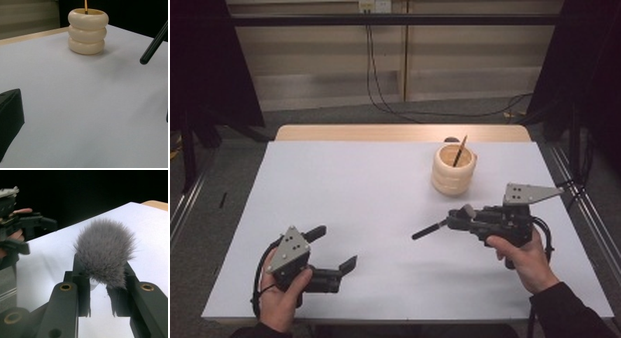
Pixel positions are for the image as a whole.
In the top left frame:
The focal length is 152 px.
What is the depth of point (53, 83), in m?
0.289
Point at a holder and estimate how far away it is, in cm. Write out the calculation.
Position in the image: (87, 31)
Endpoints: (68, 31), (106, 31)
Apparent span = 106 - 68 = 38 px
Physical span ≈ 9.9 cm
Distance from the camera = focal length · physical span / apparent span = 152 · 9.9 / 38 = 39.6 cm
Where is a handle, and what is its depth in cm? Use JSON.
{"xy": [161, 34], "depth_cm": 20.3}
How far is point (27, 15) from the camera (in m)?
1.543
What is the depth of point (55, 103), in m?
0.245
